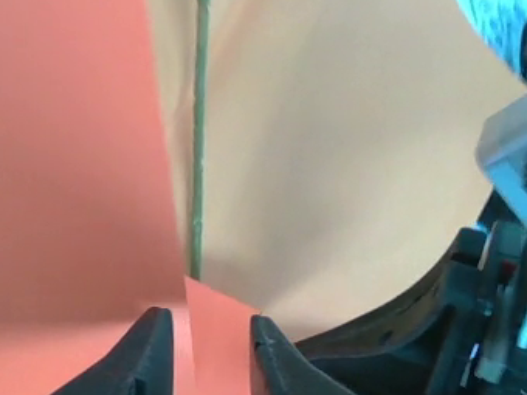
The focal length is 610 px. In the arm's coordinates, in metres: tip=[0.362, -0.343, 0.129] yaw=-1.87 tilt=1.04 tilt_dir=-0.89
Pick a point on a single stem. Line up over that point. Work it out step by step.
Single stem: at (202, 61)
Where the gripper would land: (5, 280)
Offset right in the image: about 0.095 m
Offset up in the image: about 0.097 m
Image right, in the arm's axes = (cos(yaw), sin(yaw)) = (cos(-1.87), sin(-1.87)) = (-0.295, -0.956)
Image up, in the arm's axes = (-sin(yaw), cos(yaw)) = (0.956, -0.295)
Move = offset right * image right + offset up * image up = 0.095 * (-0.295, -0.956) + 0.097 * (0.956, -0.295) = (0.065, -0.119) m
New position = tip + move = (0.362, -0.343) + (0.065, -0.119) = (0.427, -0.462) m
Length of the move = sqrt(0.065^2 + (-0.119)^2) = 0.136 m
Lined up before moving (within 0.02 m)? 0.136 >= 0.02, so no
